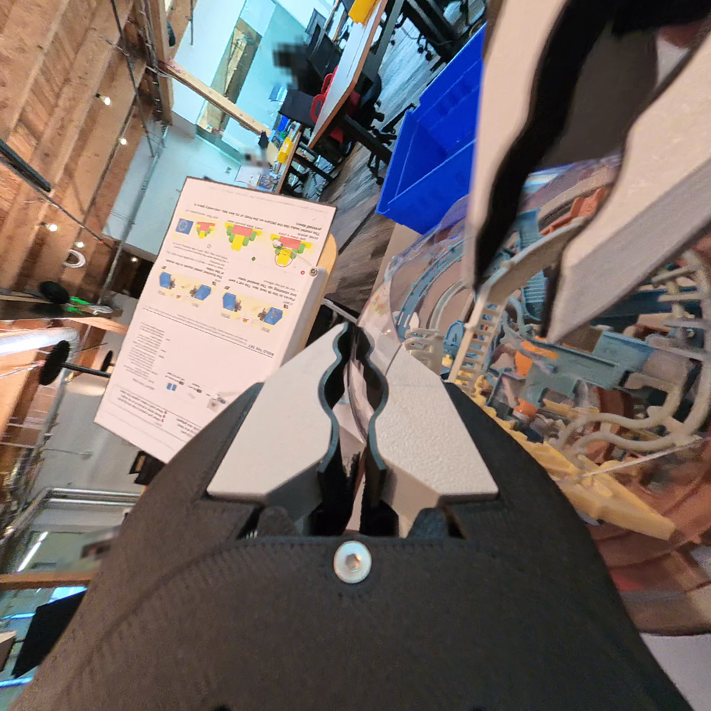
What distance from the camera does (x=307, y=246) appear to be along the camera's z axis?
17.09 inches

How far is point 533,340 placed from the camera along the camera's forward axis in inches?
4.74

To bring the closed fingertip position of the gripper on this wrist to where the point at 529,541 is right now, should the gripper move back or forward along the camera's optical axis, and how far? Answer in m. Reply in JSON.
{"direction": "back", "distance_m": 0.096}

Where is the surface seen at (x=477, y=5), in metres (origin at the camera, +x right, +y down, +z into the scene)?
(0.949, -2.712, 2.313)

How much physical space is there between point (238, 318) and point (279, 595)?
0.441m

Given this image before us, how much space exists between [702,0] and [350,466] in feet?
1.597

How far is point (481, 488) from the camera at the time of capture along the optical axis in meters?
0.064

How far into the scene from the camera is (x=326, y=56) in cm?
324.0

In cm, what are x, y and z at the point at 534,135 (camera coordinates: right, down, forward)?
(4.8, -5.9, 8.0)

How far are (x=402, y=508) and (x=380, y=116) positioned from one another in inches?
127.68

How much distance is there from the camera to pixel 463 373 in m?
0.116

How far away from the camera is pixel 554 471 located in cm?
9.7

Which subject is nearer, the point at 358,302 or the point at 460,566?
the point at 460,566

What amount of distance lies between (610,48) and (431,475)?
0.396ft

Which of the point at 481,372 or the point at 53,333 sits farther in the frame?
the point at 53,333

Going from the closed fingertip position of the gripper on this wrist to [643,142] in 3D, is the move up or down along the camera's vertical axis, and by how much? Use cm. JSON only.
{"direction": "up", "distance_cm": 2.6}

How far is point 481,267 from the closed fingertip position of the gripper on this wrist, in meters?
0.068

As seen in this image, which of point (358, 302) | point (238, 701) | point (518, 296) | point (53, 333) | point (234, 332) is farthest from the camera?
point (53, 333)

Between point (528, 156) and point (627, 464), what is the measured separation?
98mm

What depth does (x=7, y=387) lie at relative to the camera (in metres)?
4.560

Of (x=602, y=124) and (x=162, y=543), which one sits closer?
(x=162, y=543)

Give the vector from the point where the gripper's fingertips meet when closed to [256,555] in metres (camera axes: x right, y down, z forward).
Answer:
(-0.017, 0.049, -0.102)

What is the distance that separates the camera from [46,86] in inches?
146.03

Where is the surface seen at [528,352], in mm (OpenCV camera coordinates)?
(70, -1, 119)

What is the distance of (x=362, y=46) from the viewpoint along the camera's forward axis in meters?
1.718

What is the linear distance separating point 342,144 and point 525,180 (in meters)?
3.108

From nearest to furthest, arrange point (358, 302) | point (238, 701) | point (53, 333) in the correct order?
point (238, 701), point (358, 302), point (53, 333)
